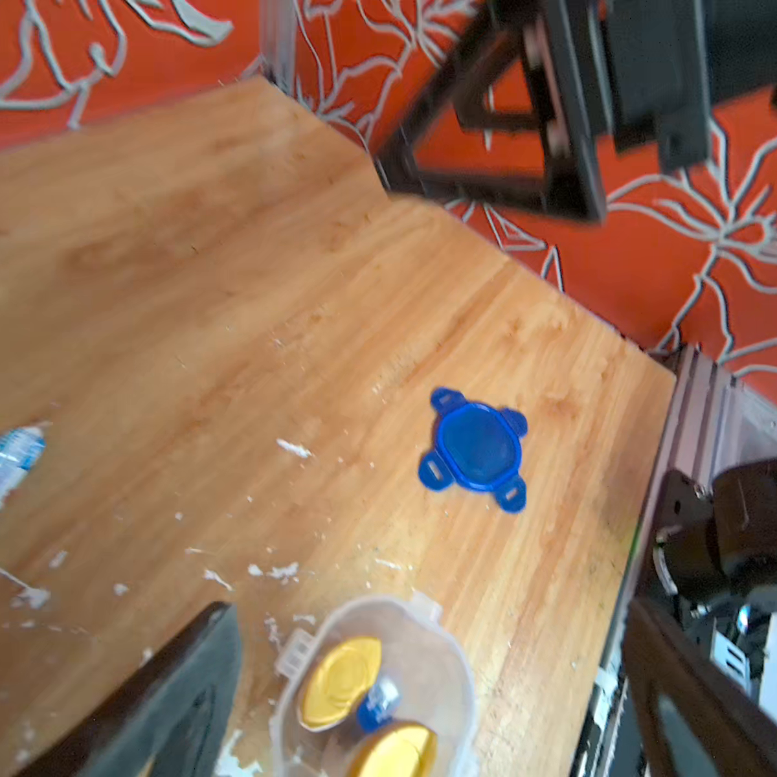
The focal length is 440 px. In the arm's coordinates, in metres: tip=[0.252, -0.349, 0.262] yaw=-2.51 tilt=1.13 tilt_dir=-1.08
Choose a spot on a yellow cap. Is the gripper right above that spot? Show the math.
Yellow cap: pixel (343, 675)
Where the gripper would land: (352, 673)
Offset right in the image ≈ -0.003 m
Offset up in the image ≈ -0.001 m
Image right, in the arm's axes = (cos(yaw), sin(yaw)) = (cos(-2.51), sin(-2.51)) = (-0.807, -0.590)
Image up, in the arm's axes = (-sin(yaw), cos(yaw)) = (0.590, -0.807)
Move = offset right × image right + offset up × image up = -0.003 × (-0.807, -0.590) + (-0.001) × (0.590, -0.807) = (0.002, 0.003) m
Goal = tip + move = (0.252, -0.349) + (0.002, 0.003) = (0.254, -0.346) m
Distance to move = √(0.002² + 0.003²) = 0.004 m
Lined up (within 0.02 m)? 0.004 < 0.02, so yes
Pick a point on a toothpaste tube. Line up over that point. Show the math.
Toothpaste tube: pixel (6, 462)
Where the gripper would land: (352, 673)
Offset right in the image ≈ -0.223 m
Offset up in the image ≈ 0.112 m
Image right, in the arm's axes = (cos(yaw), sin(yaw)) = (cos(-2.51), sin(-2.51)) = (-0.807, -0.590)
Image up, in the arm's axes = (-sin(yaw), cos(yaw)) = (0.590, -0.807)
Move = offset right × image right + offset up × image up = -0.223 × (-0.807, -0.590) + 0.112 × (0.590, -0.807) = (0.246, 0.041) m
Goal = tip + move = (0.252, -0.349) + (0.246, 0.041) = (0.498, -0.308) m
Distance to move = √(0.246² + 0.041²) = 0.249 m
Lined up already (within 0.02 m)? 0.249 ≥ 0.02, so no
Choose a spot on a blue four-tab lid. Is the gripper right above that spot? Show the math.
Blue four-tab lid: pixel (477, 454)
Where the gripper would land: (352, 673)
Offset right in the image ≈ 0.115 m
Offset up in the image ≈ 0.170 m
Image right, in the arm's axes = (cos(yaw), sin(yaw)) = (cos(-2.51), sin(-2.51)) = (-0.807, -0.590)
Image up, in the arm's axes = (-sin(yaw), cos(yaw)) = (0.590, -0.807)
Move = offset right × image right + offset up × image up = 0.115 × (-0.807, -0.590) + 0.170 × (0.590, -0.807) = (0.007, -0.205) m
Goal = tip + move = (0.252, -0.349) + (0.007, -0.205) = (0.259, -0.554) m
Distance to move = √(0.007² + (-0.205)²) = 0.205 m
Lined up (within 0.02 m)? 0.205 ≥ 0.02, so no
